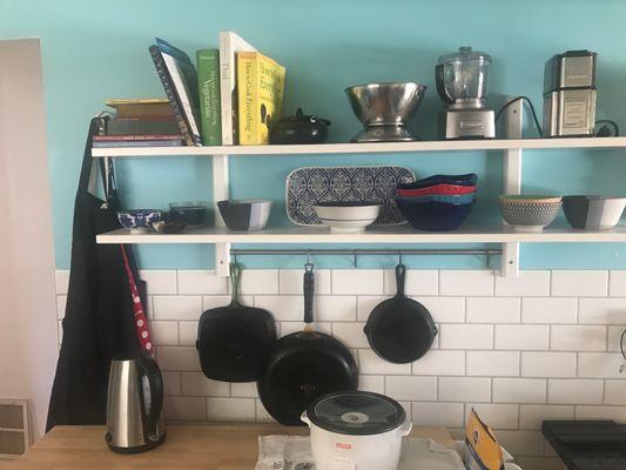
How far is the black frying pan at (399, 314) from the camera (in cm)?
173.2
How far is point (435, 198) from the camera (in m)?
1.480
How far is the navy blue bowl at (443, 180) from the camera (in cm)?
154.6
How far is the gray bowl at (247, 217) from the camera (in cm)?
159.9
